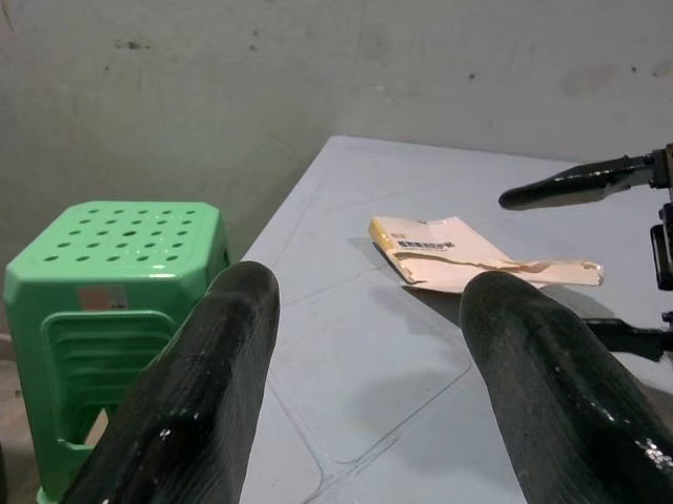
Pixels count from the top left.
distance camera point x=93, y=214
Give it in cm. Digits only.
72.3
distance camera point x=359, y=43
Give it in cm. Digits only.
79.5
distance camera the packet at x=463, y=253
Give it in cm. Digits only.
35.3
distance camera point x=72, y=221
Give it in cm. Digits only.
69.7
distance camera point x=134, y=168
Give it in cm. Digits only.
86.2
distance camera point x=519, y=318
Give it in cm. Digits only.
7.7
